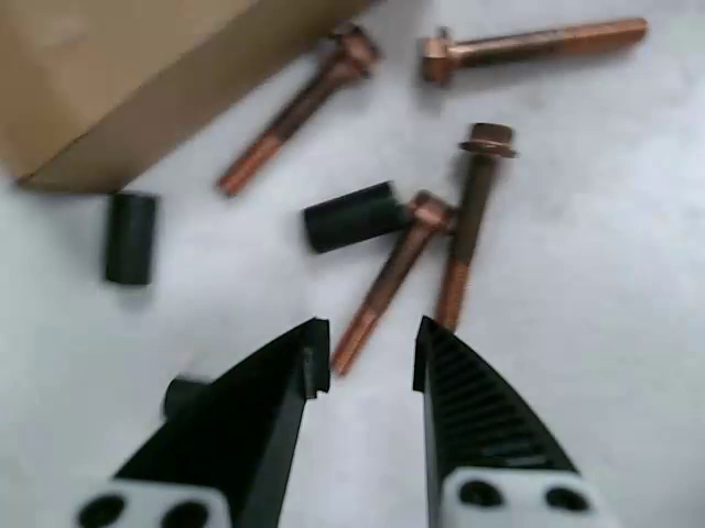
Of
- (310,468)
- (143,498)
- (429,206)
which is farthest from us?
(310,468)

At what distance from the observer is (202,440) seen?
89 mm

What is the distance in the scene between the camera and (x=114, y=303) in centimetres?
20.3

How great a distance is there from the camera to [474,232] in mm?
174

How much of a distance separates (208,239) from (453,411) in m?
0.130

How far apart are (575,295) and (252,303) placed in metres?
0.121

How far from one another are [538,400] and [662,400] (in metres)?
0.043

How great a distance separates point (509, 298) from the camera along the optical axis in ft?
0.605

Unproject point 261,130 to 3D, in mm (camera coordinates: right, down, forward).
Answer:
(-35, -51, 191)

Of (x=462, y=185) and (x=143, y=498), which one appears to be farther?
(x=462, y=185)

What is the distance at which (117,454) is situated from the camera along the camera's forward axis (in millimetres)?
210

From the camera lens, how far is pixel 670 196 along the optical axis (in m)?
0.175

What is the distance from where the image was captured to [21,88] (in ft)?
0.569

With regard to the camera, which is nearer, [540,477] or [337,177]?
[540,477]

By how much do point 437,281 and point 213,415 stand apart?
0.364ft

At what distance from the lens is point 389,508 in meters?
0.198

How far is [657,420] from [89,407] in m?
0.222

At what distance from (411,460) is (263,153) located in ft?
0.427

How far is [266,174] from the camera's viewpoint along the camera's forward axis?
191mm

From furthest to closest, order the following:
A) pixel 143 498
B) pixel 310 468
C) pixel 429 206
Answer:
1. pixel 310 468
2. pixel 429 206
3. pixel 143 498

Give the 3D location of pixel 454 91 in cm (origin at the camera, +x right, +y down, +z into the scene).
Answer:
(3.7, -6.3, 18.1)

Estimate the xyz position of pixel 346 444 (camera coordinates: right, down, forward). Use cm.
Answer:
(-0.2, 7.2, 19.8)
